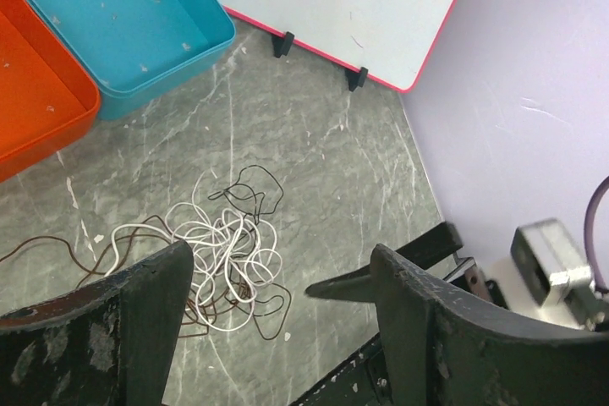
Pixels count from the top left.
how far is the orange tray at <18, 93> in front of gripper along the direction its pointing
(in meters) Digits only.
0.203
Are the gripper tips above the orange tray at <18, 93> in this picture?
no
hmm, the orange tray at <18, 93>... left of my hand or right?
left
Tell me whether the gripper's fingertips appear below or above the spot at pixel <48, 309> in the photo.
above
